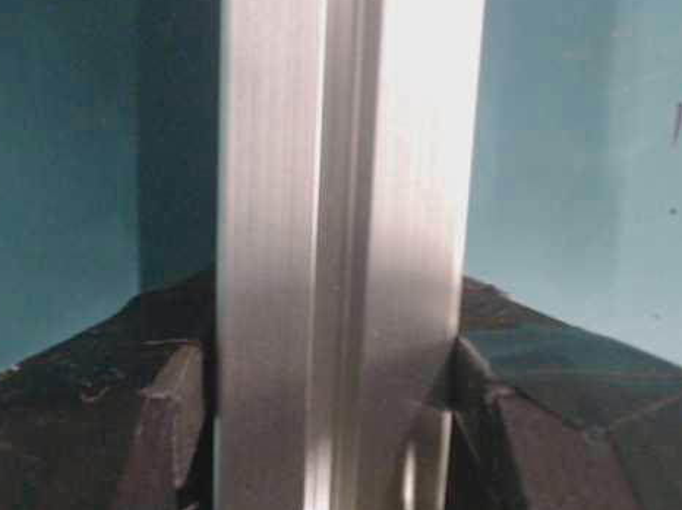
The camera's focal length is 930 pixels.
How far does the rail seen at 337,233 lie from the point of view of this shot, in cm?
About 11.6 centimetres
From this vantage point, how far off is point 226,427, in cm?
About 11.5 centimetres
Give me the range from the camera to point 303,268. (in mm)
About 112 millimetres
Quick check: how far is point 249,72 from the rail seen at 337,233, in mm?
About 23 millimetres
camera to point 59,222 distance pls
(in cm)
About 16.9 centimetres
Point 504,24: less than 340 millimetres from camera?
Yep
